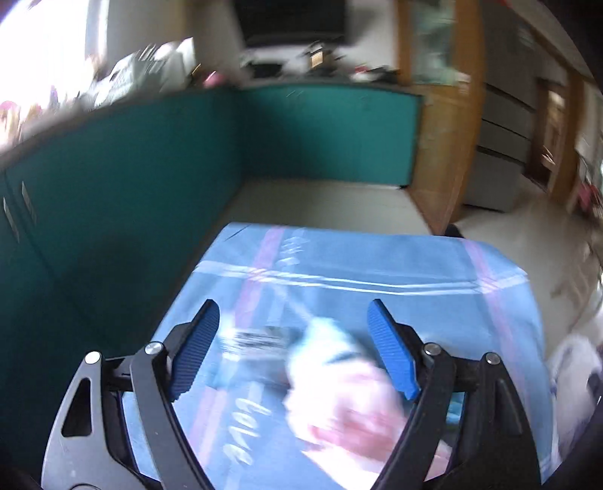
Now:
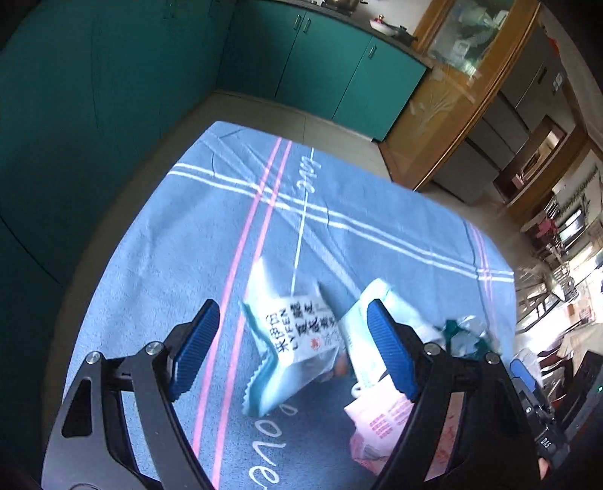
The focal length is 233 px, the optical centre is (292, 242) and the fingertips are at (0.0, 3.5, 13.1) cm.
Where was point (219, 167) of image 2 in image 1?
[227, 259]
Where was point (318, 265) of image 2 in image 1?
[288, 317]
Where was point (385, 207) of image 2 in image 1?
[362, 258]
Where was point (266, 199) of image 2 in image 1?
[257, 277]
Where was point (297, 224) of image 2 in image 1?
[278, 291]
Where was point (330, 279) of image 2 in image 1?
[300, 324]
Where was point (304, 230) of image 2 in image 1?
[284, 294]
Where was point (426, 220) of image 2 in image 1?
[409, 255]
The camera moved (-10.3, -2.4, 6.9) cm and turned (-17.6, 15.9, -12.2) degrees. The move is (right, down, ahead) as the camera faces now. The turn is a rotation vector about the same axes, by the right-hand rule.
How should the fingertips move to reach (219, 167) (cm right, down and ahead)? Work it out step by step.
Match in image 1: (227, 259)
Lens distortion: small
With the camera's turn undone = (227, 259) rotated by (17.6, -15.9, 12.2) degrees = (151, 159)
Disparity in x = 151 - 219 = -68 px
Pixels from centre = 151 - 292 = -141 px
Depth = (focal length * move right - pixels from centre * move ahead) / disparity = (233 * (-10.3) - (-141) * 6.9) / (-68) = (-2399.9 - (-972.9)) / (-68) = -1427 / (-68) = 21.0 cm
Right of the camera: about -7.1 cm
Down from the camera: about -7.3 cm
From the fingertips = (right, down, depth) - fingertips = (-7.1, -7.3, 21.0) - (0.0, 3.5, 13.1) = (-7.1, -10.8, 7.9) cm
If I closed now, would that point be between the fingertips? no
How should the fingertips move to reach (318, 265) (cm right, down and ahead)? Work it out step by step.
Match in image 1: (288, 317)
Lens distortion: small
With the camera's turn undone = (288, 317) rotated by (17.6, -15.9, 12.2) degrees = (215, 235)
Disparity in x = 215 - 318 = -103 px
Pixels from centre = 215 - 292 = -77 px
Depth = (focal length * move right - pixels from centre * move ahead) / disparity = (233 * (-10.3) - (-77) * 6.9) / (-103) = (-2399.9 - (-531.3)) / (-103) = -1868.6 / (-103) = 18.1 cm
Right of the camera = (x - centre x) * depth / focal length = (318 - 292) * 18.1 / 233 = 2.0 cm
Down from the camera = (y - centre y) * depth / focal length = (265 - 242) * 18.1 / 233 = 1.8 cm
From the fingertips = (right, down, depth) - fingertips = (2.0, 1.8, 18.1) - (0.0, 3.5, 13.1) = (2.0, -1.7, 5.0) cm
If I closed now, would that point be between the fingertips? no
